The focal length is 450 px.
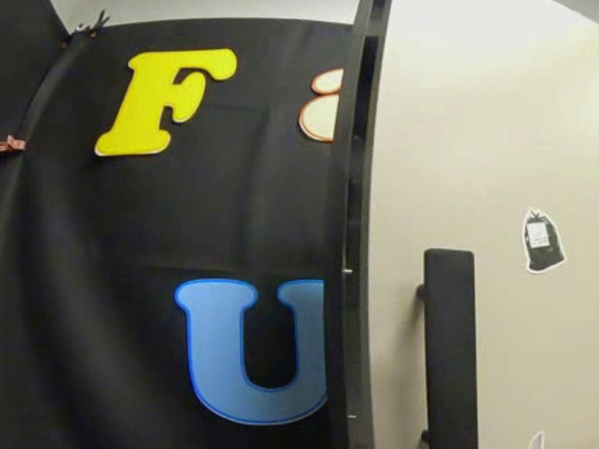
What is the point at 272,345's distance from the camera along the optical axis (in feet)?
2.56

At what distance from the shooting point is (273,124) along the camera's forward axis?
2.995 ft

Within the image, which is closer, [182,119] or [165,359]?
[165,359]

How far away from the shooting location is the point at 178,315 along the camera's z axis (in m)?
0.81

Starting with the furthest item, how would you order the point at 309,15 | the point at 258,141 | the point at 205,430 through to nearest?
1. the point at 309,15
2. the point at 258,141
3. the point at 205,430

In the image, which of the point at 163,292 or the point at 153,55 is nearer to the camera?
the point at 163,292

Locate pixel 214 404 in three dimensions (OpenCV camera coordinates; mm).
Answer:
(-185, 362, 760)

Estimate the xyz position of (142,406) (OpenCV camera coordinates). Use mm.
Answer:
(-345, 366, 768)

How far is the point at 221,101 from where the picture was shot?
0.93 meters

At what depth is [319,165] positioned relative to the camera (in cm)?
88.3

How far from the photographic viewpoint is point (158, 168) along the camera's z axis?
2.918 feet

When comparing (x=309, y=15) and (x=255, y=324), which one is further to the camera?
(x=309, y=15)

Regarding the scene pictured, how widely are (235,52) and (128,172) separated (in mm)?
379

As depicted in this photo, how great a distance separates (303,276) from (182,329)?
26.3 cm

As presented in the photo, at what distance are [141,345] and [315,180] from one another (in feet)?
1.63

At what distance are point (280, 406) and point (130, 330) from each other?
0.34m

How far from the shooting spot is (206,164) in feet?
2.91

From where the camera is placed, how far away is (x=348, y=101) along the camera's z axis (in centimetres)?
40.1

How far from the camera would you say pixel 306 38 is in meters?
0.99

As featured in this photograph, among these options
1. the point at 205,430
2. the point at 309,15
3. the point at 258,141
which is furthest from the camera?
the point at 309,15

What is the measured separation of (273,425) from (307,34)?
3.152 ft

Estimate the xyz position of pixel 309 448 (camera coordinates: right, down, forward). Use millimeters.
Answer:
(-15, 459, 722)

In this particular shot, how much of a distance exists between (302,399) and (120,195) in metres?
0.59
